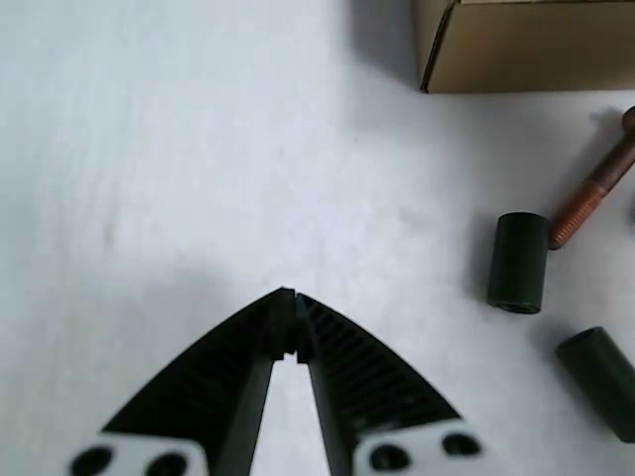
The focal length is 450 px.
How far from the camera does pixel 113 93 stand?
0.677ft

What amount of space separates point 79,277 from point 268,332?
103 millimetres

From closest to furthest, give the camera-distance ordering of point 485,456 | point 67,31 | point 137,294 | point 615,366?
point 485,456
point 615,366
point 137,294
point 67,31

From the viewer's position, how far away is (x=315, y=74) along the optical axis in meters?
0.21

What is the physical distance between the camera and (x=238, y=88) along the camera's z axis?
0.20 meters

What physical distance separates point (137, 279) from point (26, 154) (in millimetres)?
81

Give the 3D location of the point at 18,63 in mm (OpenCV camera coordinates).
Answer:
(-144, -84, 215)

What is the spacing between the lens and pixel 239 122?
0.651 feet

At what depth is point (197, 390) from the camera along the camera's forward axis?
0.09 metres

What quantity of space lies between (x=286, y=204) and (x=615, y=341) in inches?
5.18

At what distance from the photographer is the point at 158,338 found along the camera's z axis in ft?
0.55

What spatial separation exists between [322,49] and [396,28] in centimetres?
3.7

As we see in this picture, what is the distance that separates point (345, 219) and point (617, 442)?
0.398ft

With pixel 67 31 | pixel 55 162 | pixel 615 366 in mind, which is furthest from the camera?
pixel 67 31

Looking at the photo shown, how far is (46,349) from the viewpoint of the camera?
16.7 centimetres

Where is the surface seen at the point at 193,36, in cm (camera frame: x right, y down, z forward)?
(-6.0, -9.7, 21.7)

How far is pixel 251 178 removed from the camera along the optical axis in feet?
0.62

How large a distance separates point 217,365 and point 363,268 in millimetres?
85

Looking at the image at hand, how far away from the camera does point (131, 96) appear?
0.674 feet

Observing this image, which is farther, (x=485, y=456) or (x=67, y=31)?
(x=67, y=31)

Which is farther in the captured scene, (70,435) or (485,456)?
(70,435)

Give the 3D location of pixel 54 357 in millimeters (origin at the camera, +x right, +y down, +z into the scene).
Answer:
(-97, 44, 166)
